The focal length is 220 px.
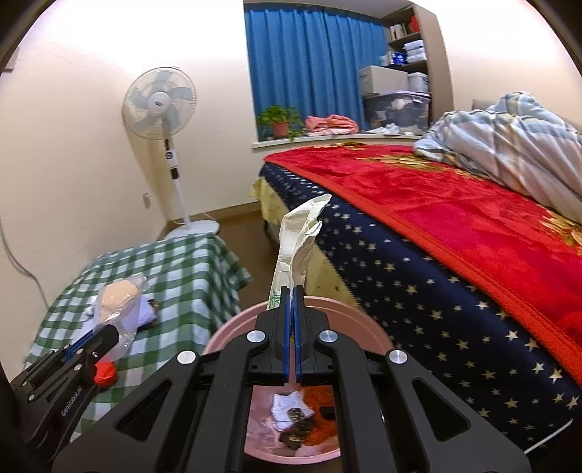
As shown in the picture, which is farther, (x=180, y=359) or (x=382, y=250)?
(x=382, y=250)

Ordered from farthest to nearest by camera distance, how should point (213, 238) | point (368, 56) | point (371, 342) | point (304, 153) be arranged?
point (368, 56), point (304, 153), point (213, 238), point (371, 342)

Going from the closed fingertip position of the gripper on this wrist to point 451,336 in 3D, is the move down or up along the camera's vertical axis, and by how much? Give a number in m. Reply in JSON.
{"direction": "down", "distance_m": 0.048}

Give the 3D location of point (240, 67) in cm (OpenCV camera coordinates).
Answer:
(-34.3, -118.6, 118.3)

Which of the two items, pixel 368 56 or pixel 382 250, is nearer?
pixel 382 250

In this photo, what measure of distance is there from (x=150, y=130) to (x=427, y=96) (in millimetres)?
2472

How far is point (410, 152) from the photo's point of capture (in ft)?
2.736

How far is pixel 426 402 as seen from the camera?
48 mm

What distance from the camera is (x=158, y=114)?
2.985ft

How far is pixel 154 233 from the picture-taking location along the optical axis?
1.213m

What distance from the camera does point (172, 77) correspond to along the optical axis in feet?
2.786

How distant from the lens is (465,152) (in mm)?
493

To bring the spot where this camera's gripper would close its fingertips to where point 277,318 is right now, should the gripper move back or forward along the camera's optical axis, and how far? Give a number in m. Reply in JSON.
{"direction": "back", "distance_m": 0.035}

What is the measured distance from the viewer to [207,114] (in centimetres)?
126.4

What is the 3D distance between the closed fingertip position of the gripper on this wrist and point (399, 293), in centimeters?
15.0

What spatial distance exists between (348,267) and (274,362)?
0.270 meters

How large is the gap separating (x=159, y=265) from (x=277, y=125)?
1.557 m

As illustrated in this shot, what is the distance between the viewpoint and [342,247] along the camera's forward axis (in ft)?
1.104

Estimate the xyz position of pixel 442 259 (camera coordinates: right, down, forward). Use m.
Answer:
(0.146, 0.020, 0.179)

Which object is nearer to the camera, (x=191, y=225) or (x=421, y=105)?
(x=191, y=225)

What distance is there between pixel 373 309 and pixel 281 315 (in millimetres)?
220

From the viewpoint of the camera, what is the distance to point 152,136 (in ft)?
3.360

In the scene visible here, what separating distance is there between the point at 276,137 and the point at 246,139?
0.347m

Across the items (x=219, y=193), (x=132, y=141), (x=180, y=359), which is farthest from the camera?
(x=219, y=193)

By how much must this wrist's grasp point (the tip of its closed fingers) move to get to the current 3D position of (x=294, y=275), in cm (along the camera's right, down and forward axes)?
(0.2, -1.2, 1.6)

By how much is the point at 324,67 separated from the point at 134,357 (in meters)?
2.580

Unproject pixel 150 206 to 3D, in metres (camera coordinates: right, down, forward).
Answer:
(-0.886, -0.204, 1.201)
